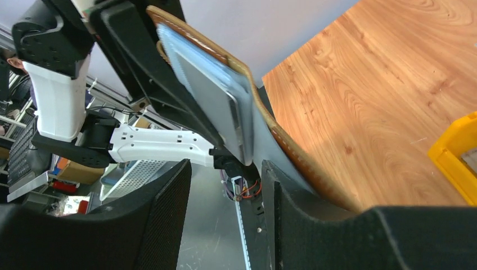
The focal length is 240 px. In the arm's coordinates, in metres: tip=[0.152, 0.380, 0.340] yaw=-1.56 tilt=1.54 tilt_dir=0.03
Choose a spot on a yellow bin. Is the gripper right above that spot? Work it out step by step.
Yellow bin: at (453, 153)
Going straight down, the gripper lands at: (373, 255)
Gap right in the image ~ 0.141 m
Gap up in the image ~ 0.096 m
Image right, in the arm's axes = (cos(yaw), sin(yaw)) = (cos(-1.56), sin(-1.56)) = (0.011, -1.000)
Image up, in the arm's axes = (-sin(yaw), cos(yaw)) = (1.000, 0.011)
Move = gap right * image right + gap up * image up = 0.141 * (0.011, -1.000) + 0.096 * (1.000, 0.011) = (0.098, -0.140) m
Goal = tip + move = (0.152, 0.380) + (0.098, -0.140) = (0.250, 0.240) m
Distance to move = sqrt(0.098**2 + (-0.140)**2) = 0.171 m
Lined up (within 0.02 m)? 0.171 >= 0.02, so no
